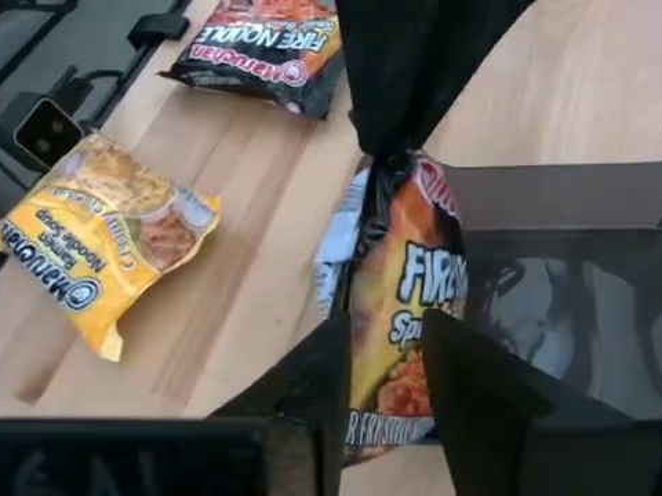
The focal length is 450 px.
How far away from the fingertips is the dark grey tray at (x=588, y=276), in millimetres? I'd put it at 193 mm.
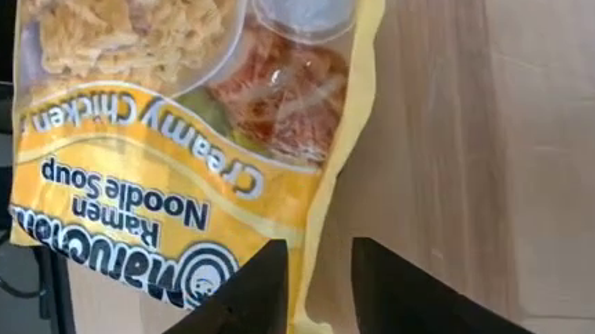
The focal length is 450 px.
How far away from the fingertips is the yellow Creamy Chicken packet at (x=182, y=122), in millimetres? I'd put it at 55 mm.
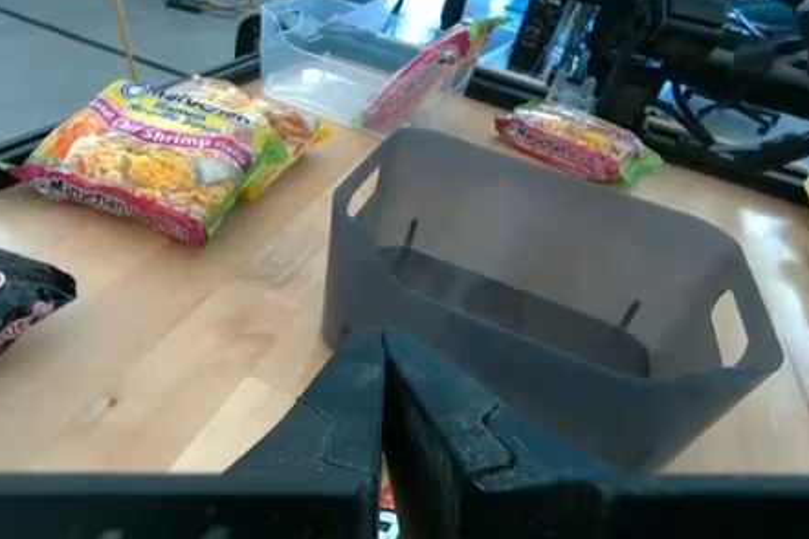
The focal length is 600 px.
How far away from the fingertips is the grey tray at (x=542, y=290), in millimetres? I'd put it at 300 mm.
